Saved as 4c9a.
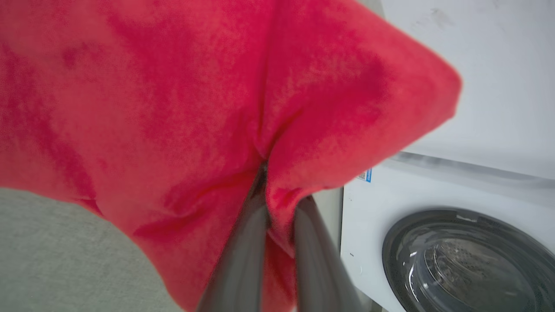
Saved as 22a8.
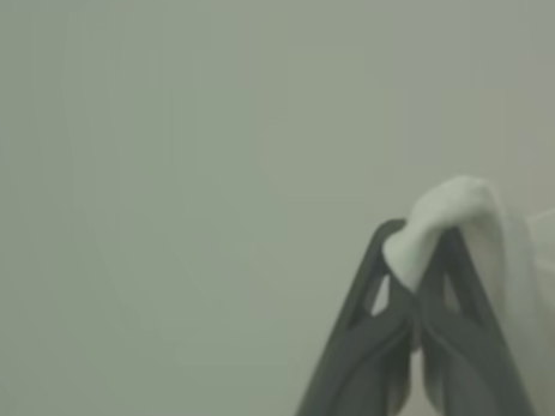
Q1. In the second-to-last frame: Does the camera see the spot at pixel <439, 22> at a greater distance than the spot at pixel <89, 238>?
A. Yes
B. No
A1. A

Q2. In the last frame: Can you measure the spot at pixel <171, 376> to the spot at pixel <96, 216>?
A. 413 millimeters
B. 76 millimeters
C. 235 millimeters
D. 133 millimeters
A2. B

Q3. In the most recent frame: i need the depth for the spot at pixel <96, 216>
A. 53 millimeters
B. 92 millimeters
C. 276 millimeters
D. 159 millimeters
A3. C

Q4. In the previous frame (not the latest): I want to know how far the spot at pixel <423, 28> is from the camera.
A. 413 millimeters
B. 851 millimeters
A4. A

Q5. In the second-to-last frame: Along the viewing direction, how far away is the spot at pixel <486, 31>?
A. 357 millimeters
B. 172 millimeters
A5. A

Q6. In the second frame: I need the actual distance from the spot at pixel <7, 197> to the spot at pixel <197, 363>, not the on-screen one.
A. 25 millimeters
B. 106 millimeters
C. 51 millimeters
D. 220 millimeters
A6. B

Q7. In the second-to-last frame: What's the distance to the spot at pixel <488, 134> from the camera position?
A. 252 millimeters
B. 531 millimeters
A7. B

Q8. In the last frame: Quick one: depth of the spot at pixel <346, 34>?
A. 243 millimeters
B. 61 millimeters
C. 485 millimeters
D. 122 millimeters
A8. A

